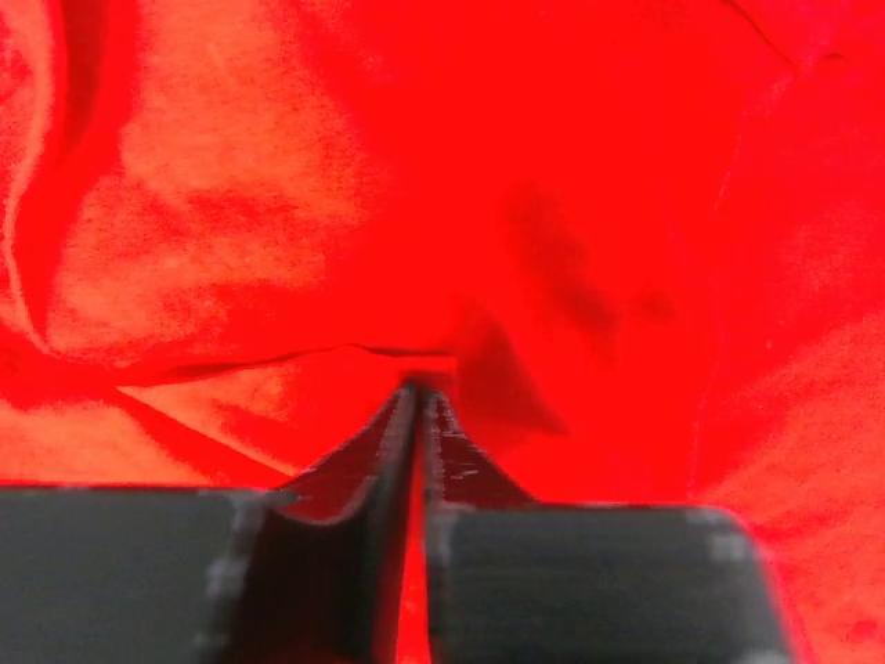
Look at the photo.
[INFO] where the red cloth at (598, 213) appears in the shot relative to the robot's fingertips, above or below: above
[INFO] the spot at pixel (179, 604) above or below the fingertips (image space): below
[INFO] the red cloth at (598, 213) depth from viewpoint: 14 cm
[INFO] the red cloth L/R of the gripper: right
